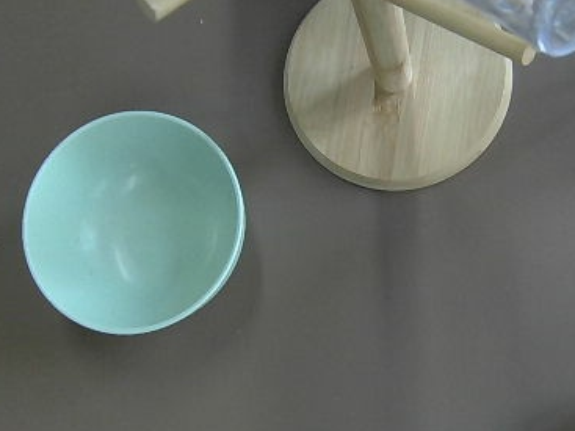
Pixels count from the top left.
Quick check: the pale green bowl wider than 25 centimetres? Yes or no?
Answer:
No
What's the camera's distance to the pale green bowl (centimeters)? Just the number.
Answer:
47.2
